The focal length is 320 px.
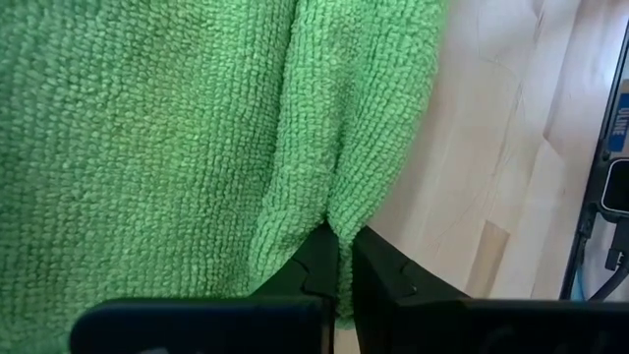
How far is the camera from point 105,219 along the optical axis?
0.082 m

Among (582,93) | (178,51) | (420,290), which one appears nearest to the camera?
(420,290)

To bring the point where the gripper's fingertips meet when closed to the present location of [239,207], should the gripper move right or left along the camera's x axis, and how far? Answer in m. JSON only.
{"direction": "left", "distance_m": 0.034}

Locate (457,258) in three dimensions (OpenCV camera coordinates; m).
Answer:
(0.069, 0.038, 0.157)

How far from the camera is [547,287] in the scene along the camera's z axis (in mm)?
221

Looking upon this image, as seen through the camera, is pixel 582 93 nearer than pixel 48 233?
No

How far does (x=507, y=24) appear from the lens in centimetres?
16.2

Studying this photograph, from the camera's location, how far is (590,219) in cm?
25.3

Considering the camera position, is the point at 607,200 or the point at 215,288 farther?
the point at 607,200

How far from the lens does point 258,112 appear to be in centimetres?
9.6

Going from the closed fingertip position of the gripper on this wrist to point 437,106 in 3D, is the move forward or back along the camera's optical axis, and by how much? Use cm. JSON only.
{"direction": "forward", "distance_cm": 2.9}

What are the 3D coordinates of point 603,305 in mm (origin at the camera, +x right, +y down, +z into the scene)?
(33, 14, 37)

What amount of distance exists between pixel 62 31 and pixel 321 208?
0.258 feet

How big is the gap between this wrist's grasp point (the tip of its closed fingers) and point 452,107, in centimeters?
8.1

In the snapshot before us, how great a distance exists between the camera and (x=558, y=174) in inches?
8.37

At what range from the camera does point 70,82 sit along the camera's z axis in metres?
0.075

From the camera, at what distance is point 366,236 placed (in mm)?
89

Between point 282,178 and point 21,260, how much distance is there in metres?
0.066

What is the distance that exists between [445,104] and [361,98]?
2.46 inches

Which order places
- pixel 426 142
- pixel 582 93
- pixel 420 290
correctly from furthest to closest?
pixel 582 93
pixel 426 142
pixel 420 290

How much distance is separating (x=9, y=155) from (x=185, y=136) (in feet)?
0.122

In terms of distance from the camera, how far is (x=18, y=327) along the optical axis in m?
0.075

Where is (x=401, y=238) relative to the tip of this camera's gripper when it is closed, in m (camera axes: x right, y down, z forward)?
(0.025, 0.005, 0.023)

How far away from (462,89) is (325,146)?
8.7cm

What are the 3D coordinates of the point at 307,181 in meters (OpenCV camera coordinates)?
(-0.003, 0.000, 0.097)

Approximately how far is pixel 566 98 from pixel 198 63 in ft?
0.765

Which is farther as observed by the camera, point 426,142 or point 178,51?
point 426,142
